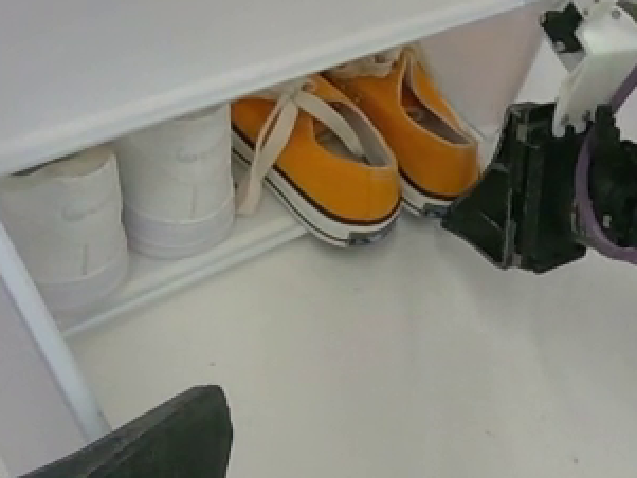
[request] Need the closer of the spot at pixel x=73, y=94 and the spot at pixel x=233, y=392 to the camera.
[reply] The nearer to the camera, of the spot at pixel x=73, y=94 and the spot at pixel x=233, y=392, is the spot at pixel x=73, y=94.
[request] Range to the spot at pixel x=441, y=265? Round it.
[reply] The camera is separated from the spot at pixel x=441, y=265 by 0.59 m.
[request] What's the depth of the spot at pixel x=585, y=472 in this frame? Round it.
[reply] The spot at pixel x=585, y=472 is at a depth of 0.51 m.
[request] The spot at pixel x=379, y=178 to the spot at pixel x=441, y=265, how far? Round it.
[reply] As the crow flies, the spot at pixel x=379, y=178 to the spot at pixel x=441, y=265 is 0.09 m.
[request] For this image, determine the depth of the spot at pixel x=379, y=178. Round it.
[reply] The camera sees the spot at pixel x=379, y=178 at a depth of 0.55 m.
